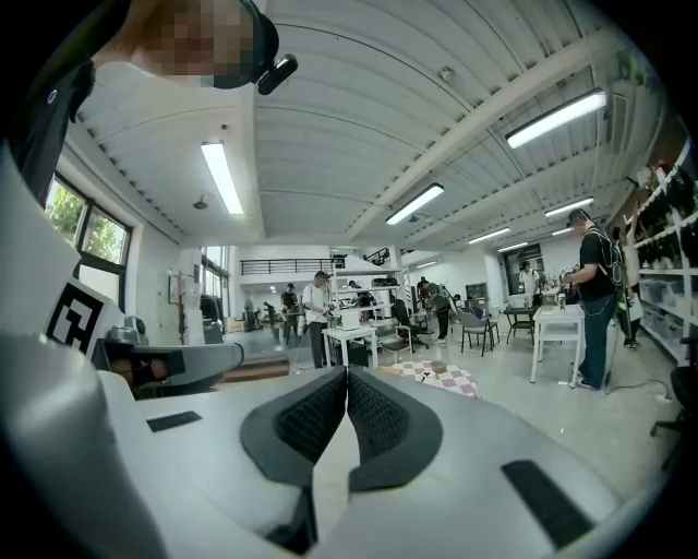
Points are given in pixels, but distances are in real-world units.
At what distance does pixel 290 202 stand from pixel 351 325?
2.209m

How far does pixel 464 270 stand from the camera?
4.766m

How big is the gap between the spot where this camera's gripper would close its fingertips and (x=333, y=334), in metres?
2.403

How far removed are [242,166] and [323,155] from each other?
921 millimetres

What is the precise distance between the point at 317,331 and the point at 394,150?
2858 mm

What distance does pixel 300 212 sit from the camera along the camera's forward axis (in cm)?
278.7

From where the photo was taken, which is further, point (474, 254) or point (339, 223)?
point (474, 254)

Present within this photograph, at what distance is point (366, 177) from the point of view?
2.077 metres

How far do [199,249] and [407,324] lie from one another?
17.930 feet

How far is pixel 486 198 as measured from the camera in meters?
2.485

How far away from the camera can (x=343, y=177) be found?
2.045m

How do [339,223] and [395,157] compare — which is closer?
[395,157]

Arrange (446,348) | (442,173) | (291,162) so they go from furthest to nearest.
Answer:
1. (446,348)
2. (442,173)
3. (291,162)

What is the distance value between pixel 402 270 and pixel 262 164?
140.84 inches

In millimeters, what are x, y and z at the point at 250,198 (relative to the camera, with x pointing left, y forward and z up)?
(1448, 2044, 1228)

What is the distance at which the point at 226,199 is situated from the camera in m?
1.554

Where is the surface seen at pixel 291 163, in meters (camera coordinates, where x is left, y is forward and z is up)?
(0.688, 1.661, 1.424)

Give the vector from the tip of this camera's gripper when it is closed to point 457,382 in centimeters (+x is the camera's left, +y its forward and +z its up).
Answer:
(-59.7, 61.0, -49.5)

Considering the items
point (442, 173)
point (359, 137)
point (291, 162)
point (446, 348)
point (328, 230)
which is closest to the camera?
point (359, 137)

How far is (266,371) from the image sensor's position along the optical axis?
254.3 centimetres

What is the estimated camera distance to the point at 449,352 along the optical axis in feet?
9.129

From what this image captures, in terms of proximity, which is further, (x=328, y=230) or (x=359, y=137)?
(x=328, y=230)

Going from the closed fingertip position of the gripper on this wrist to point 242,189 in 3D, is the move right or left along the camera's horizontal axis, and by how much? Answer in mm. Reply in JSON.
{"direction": "left", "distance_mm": 1425}

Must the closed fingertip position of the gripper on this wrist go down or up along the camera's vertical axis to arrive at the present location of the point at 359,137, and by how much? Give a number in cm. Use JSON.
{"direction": "up", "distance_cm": 159.0}

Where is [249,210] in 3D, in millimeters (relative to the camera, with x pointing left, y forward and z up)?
(1692, 2404, 1216)

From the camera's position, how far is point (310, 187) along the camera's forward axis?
2.162m

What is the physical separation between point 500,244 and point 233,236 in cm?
771.0
